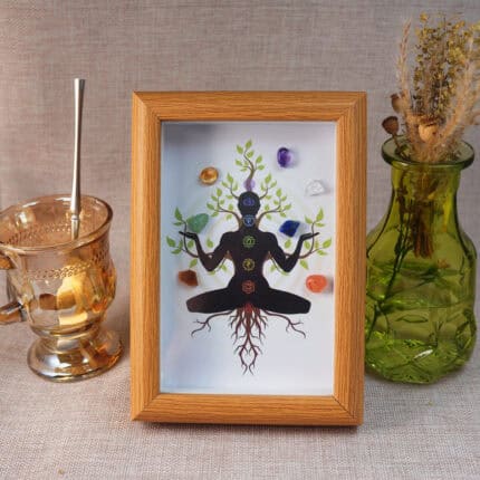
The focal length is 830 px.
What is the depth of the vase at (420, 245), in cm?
50.0
